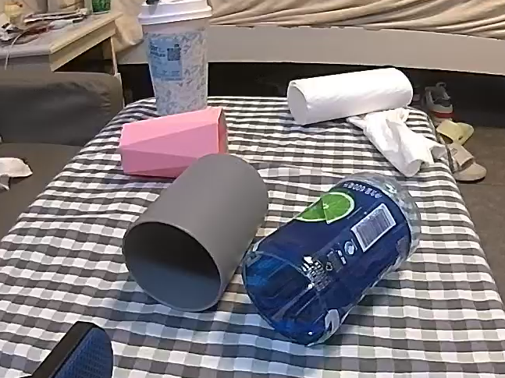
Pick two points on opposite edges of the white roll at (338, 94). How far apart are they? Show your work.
Actual size ≈ 14.9 cm
Edge pixels: (288, 105), (409, 81)
Size in the image = √((409 − 288)² + (105 − 81)²) = 123 px
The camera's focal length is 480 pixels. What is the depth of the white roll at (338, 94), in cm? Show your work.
Distance = focal length × actual size / size in the image = 480 × 14.9 / 123 = 58.1 cm
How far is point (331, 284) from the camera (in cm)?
25.3
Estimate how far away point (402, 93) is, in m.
0.565
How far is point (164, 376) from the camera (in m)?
0.252
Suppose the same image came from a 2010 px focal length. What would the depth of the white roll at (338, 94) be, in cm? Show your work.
Distance = focal length × actual size / size in the image = 2010 × 14.9 / 123 = 243.5 cm
